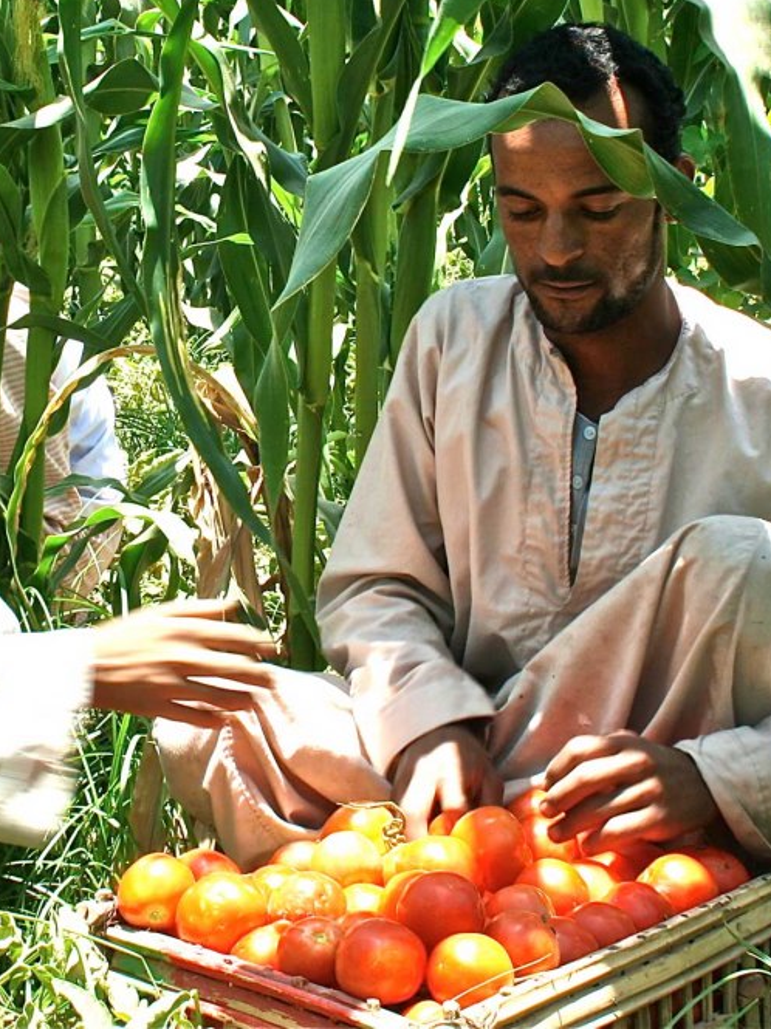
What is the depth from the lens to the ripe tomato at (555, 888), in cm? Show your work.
Opposite edges: (533, 862), (583, 905)
True size parallel to the image plane ≈ 7.1 cm
Apparent size = √((583 - 533)² + (905 - 862)²) = 66 px
Focal length ≈ 1740 px
Depth = focal length × true size / apparent size = 1740 × 7.1 / 66 = 187.2 cm
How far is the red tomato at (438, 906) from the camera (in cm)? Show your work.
Opposite edges: (393, 911), (483, 911)
True size parallel to the image plane ≈ 9.1 cm
Apparent size = 483 - 393 = 90 px
Depth = focal length × true size / apparent size = 1740 × 9.1 / 90 = 175.9 cm
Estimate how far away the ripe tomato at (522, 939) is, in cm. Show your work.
Opposite edges: (484, 932), (555, 932)
True size parallel to the image plane ≈ 6.9 cm
Apparent size = 555 - 484 = 71 px
Depth = focal length × true size / apparent size = 1740 × 6.9 / 71 = 169.1 cm
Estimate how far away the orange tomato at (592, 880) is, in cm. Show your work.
Opposite edges: (585, 860), (603, 900)
True size parallel to the image plane ≈ 4.9 cm
Apparent size = √((603 - 585)² + (900 - 860)²) = 44 px
Depth = focal length × true size / apparent size = 1740 × 4.9 / 44 = 193.8 cm
